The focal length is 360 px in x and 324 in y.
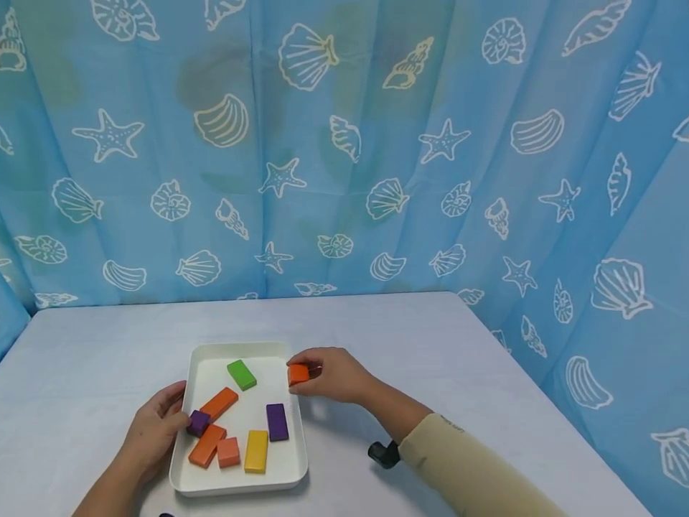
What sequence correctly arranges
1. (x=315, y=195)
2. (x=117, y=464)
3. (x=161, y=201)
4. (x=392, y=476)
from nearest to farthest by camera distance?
1. (x=117, y=464)
2. (x=392, y=476)
3. (x=161, y=201)
4. (x=315, y=195)

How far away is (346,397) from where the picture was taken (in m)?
0.514

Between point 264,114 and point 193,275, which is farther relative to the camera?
point 193,275

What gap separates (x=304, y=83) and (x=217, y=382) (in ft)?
1.927

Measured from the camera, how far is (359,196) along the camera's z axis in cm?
73.9

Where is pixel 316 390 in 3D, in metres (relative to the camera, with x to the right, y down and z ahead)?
(-0.044, 0.223, 0.540)

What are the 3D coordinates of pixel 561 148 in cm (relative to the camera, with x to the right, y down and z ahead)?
(40.8, -23.2, 74.6)

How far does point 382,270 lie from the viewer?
0.884 metres

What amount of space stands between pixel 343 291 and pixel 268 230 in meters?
0.268

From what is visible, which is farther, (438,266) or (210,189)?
(438,266)

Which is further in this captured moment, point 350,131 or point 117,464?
point 350,131

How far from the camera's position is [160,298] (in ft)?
2.506

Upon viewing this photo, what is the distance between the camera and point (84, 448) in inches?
18.49

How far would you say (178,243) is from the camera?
69.1 centimetres

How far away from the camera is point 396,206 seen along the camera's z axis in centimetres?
78.7

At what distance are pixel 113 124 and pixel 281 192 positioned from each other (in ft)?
1.028

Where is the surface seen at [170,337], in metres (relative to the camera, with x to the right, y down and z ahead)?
(-0.347, 0.176, 0.671)

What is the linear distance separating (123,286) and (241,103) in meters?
0.484

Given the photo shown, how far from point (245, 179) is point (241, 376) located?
40.3cm

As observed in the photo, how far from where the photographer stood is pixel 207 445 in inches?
19.87

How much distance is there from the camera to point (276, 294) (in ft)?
2.766

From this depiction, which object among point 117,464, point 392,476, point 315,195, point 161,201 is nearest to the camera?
point 117,464

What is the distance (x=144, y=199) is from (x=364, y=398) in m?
0.535
